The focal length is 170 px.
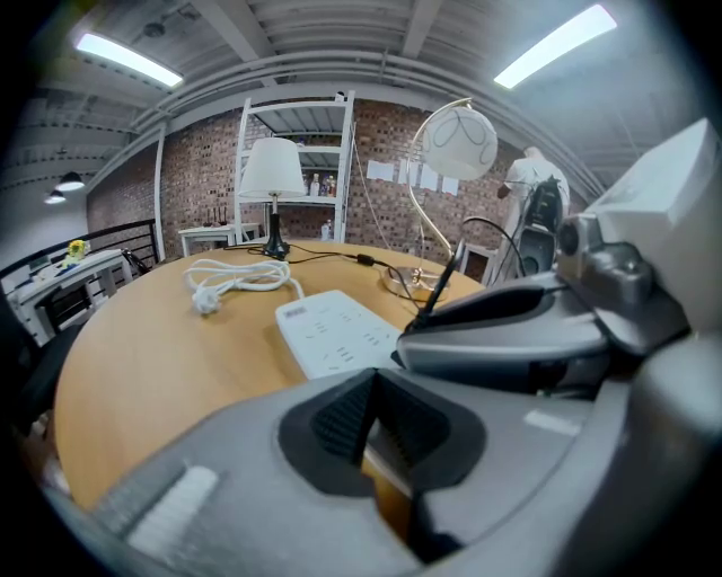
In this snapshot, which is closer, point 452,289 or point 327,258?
point 452,289

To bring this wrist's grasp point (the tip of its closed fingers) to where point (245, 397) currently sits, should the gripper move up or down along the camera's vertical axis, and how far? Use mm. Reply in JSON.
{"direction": "down", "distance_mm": 35}

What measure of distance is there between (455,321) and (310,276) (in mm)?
310

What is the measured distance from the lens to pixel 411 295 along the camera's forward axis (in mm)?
297

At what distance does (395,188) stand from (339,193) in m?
0.80

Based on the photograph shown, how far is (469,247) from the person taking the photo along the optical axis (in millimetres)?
1870

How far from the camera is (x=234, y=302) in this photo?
8.67 inches

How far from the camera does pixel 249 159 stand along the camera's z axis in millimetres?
355

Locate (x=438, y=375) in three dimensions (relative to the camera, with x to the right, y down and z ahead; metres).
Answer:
(0.038, 0.048, 0.080)

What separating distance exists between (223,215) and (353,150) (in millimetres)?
1643

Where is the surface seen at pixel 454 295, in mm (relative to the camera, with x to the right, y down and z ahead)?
(191, 23, 345)

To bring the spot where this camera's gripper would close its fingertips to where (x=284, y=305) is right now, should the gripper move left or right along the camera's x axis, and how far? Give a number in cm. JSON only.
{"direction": "left", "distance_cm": 10.2}

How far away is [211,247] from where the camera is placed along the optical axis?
1626mm

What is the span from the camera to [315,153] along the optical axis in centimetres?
111.4

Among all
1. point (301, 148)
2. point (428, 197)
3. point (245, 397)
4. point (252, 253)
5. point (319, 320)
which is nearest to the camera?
point (245, 397)

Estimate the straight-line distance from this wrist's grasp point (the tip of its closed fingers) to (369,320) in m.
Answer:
0.06

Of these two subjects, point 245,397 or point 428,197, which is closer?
point 245,397

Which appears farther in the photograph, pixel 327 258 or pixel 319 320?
pixel 327 258

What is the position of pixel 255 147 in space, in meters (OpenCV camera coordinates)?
(-0.313, -0.391, 0.344)

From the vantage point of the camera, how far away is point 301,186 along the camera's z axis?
45.1 cm

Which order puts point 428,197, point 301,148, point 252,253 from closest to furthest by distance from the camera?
point 252,253
point 301,148
point 428,197

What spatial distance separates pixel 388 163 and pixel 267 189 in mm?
1650

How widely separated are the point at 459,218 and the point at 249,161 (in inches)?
83.67

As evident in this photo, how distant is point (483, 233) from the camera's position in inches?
75.33

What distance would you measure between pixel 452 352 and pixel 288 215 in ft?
6.64

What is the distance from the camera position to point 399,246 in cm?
192.1

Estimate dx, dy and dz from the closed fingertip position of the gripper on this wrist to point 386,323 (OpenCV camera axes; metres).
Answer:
(0.012, -0.015, 0.056)
